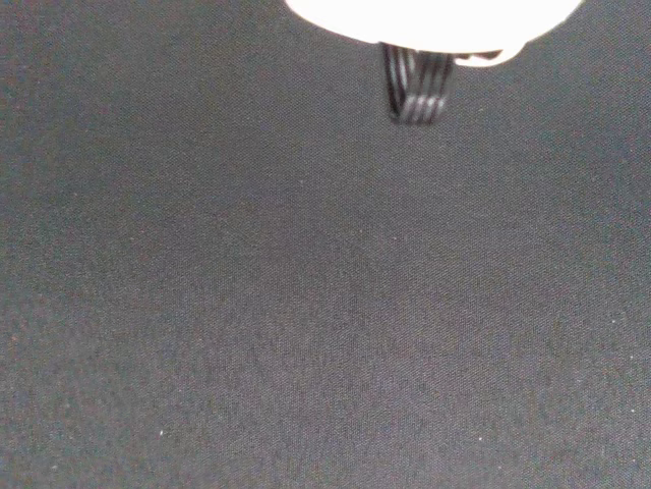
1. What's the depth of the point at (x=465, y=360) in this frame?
About 22.2cm
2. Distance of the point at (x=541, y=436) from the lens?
About 22.3cm
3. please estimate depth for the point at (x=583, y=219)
About 21.8cm
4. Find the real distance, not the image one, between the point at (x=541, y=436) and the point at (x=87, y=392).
About 16.3cm
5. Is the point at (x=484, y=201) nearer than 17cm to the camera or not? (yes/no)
No
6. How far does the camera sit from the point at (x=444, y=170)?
About 21.8cm
